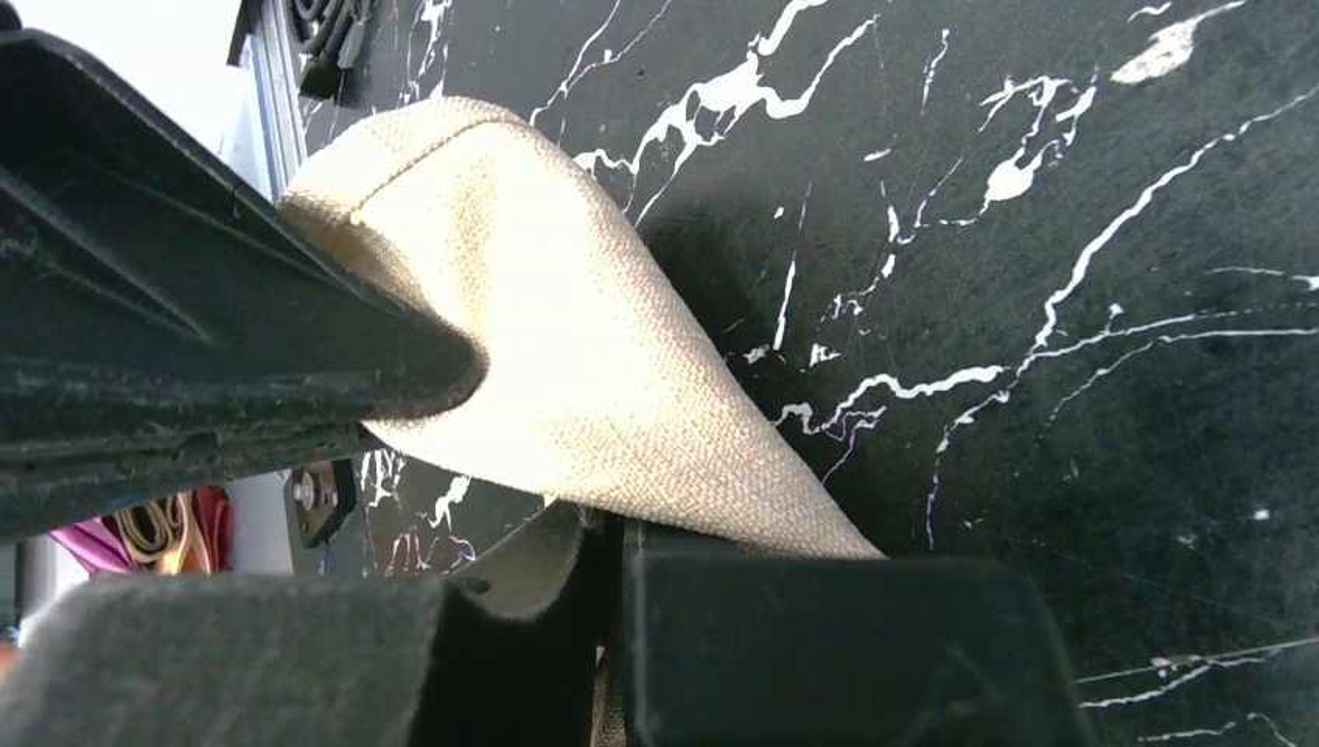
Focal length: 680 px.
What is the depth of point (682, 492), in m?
0.096
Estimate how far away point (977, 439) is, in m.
0.103
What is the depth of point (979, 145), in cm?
10.3
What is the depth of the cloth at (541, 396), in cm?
11.0
